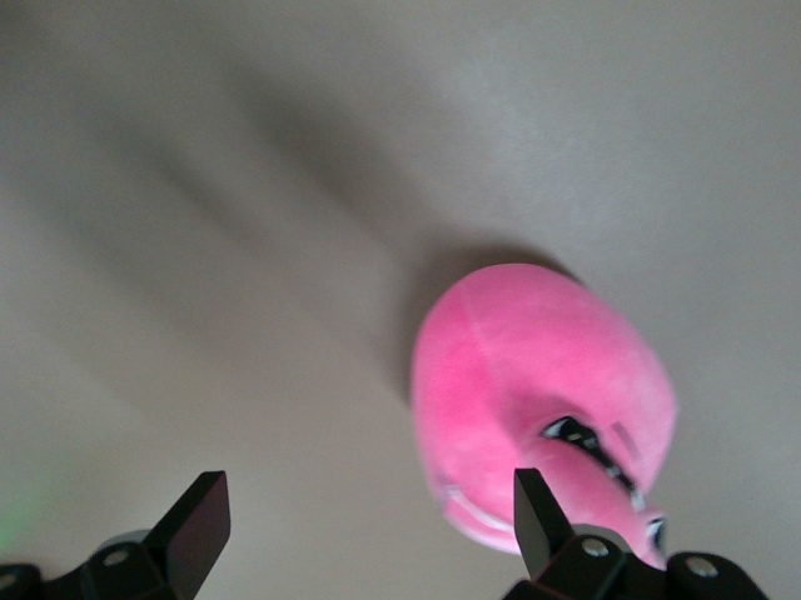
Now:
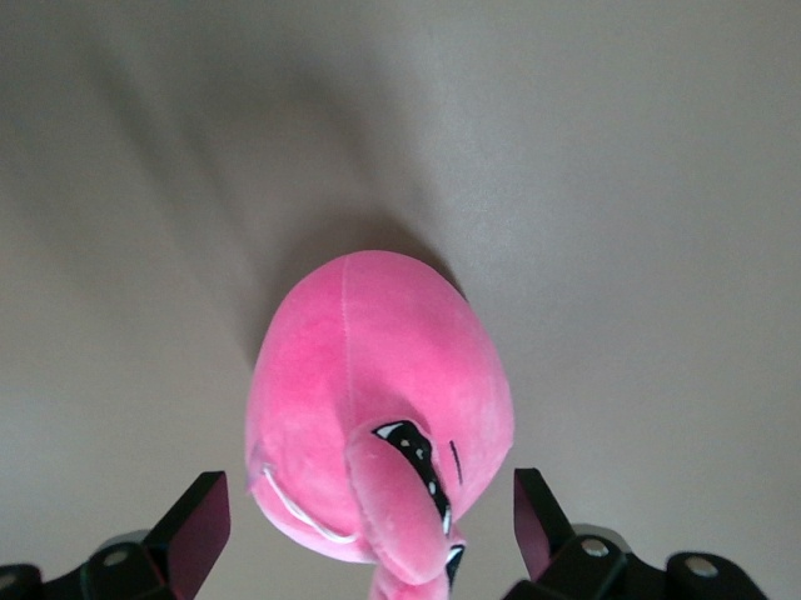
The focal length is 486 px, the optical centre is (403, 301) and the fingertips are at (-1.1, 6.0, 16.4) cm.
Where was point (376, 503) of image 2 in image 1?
[567, 497]
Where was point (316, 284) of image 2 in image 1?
[444, 315]
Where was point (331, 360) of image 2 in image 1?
[480, 380]
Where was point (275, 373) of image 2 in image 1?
[435, 404]
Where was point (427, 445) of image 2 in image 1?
[594, 433]
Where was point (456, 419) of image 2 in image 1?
[612, 401]
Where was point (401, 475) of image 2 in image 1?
[581, 466]
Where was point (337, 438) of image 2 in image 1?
[509, 448]
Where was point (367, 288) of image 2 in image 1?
[490, 305]
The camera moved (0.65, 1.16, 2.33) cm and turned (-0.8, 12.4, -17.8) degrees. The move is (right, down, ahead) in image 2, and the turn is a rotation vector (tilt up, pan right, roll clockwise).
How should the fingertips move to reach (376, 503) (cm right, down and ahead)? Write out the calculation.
Match in image 1: (567, 497)
Lens distortion: small, but the shift is too small to rely on once the turn is undone
Estimated depth ≈ 17.7 cm
Right of the camera = (x − centre x) × depth / focal length = (376 − 403) × 17.7 / 486 = -1.0 cm
Down from the camera = (y − centre y) × depth / focal length = (503 − 301) × 17.7 / 486 = 7.4 cm
From the fingertips = (right, down, depth) − fingertips = (-1.0, 7.4, 17.7) − (-1.1, 6.0, 16.4) = (0.1, 1.4, 1.3) cm
Would the fingertips close on that exact spot? maybe
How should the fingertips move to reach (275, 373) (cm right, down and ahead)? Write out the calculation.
Match in image 1: (435, 404)
Lens distortion: small
Without the rotation = (435, 404) rotated by (0.8, -12.4, 17.8) degrees = (298, 387)
Shift in x = 298 − 275 = 23 px
Pixels from centre = 298 − 403 = -105 px
Depth = (focal length × move right − pixels from centre × move ahead) / shift = (486 × 0.65 − (-105) × 2.33) / 23 = (315.9 − (-244.65)) / 23 = 560.55 / 23 = 24.4 cm
Right of the camera = (x − centre x) × depth / focal length = (275 − 403) × 24.4 / 486 = -6.4 cm
Down from the camera = (y − centre y) × depth / focal length = (373 − 301) × 24.4 / 486 = 3.6 cm
From the fingertips = (right, down, depth) − fingertips = (-6.4, 3.6, 24.4) − (-1.1, 6.0, 16.4) = (-5.3, -2.4, 8.0) cm
Would the fingertips close on that exact spot? no
